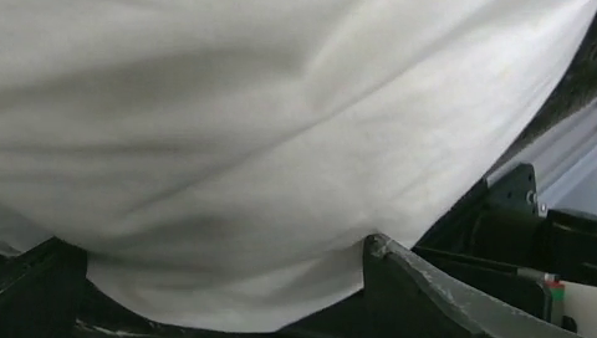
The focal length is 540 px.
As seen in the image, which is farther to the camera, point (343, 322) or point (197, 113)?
point (343, 322)

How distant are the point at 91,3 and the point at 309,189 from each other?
64 millimetres

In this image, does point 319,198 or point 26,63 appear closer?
point 26,63

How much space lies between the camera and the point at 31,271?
4.31 inches

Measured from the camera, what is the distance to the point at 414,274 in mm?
113

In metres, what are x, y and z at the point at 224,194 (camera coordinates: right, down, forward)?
(-0.018, 0.006, 0.124)

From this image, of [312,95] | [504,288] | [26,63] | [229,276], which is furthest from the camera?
[504,288]

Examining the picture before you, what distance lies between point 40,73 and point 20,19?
1.1cm

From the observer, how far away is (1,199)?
0.383 feet

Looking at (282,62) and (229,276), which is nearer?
(282,62)

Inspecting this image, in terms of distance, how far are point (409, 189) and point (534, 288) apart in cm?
6.1

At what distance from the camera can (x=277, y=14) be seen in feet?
0.356

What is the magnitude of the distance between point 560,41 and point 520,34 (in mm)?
17

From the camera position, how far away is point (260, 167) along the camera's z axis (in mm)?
123

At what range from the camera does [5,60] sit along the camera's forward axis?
98mm

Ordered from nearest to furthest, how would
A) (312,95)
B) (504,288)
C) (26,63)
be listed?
(26,63) → (312,95) → (504,288)

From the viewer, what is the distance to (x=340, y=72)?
12.0cm

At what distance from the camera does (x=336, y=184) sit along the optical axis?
13.1 centimetres

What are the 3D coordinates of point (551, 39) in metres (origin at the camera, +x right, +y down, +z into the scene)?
(0.067, -0.035, 0.147)

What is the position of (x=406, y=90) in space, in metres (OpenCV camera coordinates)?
(0.025, -0.019, 0.129)

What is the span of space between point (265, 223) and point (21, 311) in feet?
0.186

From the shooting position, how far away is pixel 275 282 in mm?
149

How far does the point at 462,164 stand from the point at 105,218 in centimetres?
9.2
